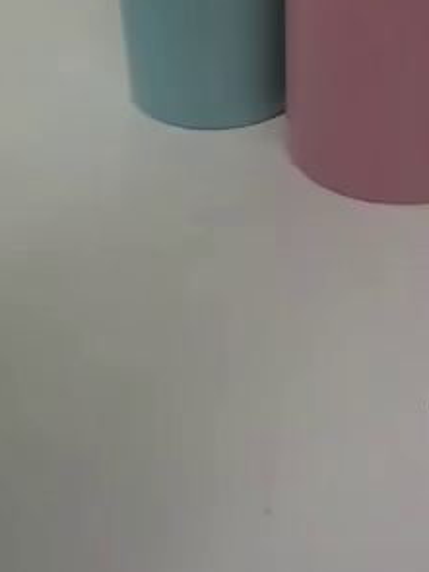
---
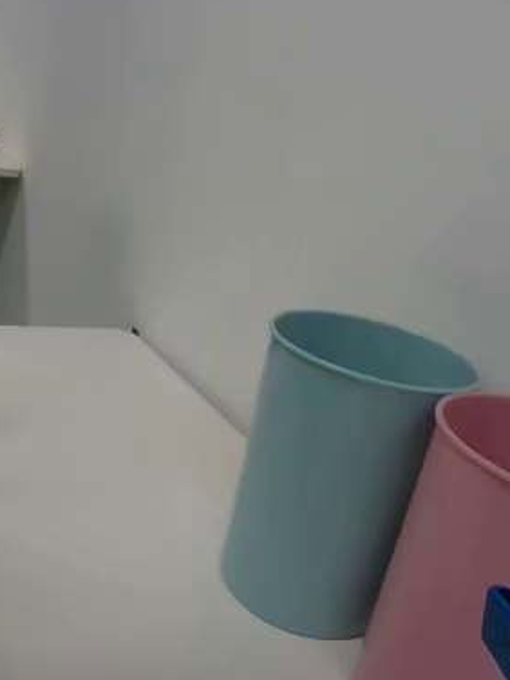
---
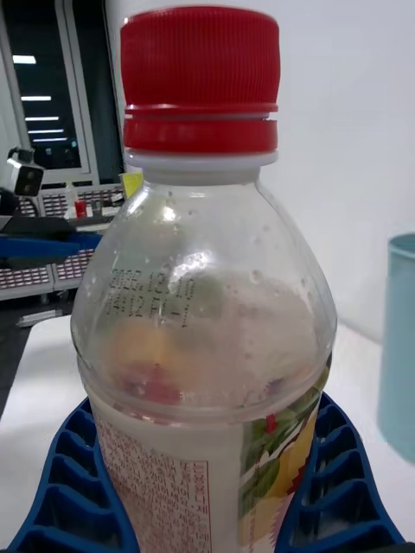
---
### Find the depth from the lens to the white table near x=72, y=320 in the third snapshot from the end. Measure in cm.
about 45.1 centimeters

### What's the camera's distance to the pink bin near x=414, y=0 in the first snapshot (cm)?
about 43.0 centimeters

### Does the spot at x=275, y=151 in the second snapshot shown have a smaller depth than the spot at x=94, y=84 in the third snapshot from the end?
no

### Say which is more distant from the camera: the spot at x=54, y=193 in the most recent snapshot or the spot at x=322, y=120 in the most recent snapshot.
the spot at x=54, y=193 in the most recent snapshot

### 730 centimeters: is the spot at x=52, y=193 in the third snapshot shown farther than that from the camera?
no

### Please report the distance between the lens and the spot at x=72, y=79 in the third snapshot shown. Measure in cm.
about 320.2 centimeters

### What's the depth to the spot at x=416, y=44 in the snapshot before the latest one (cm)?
about 66.1 centimeters

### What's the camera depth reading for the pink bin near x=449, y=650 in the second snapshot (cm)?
about 40.8 centimeters

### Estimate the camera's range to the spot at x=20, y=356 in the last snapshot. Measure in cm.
about 229.2 centimeters

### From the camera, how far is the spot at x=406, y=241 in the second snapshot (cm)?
about 66.6 centimeters

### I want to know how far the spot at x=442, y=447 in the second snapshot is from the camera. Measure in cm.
about 41.9 centimeters

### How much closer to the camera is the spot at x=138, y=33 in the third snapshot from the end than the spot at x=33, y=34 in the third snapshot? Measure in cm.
245.3 centimeters

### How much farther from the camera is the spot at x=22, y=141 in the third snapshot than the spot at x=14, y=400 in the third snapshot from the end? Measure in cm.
279.4 centimeters

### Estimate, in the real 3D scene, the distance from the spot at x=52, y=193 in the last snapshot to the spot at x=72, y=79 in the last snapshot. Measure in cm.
about 112.5 centimeters

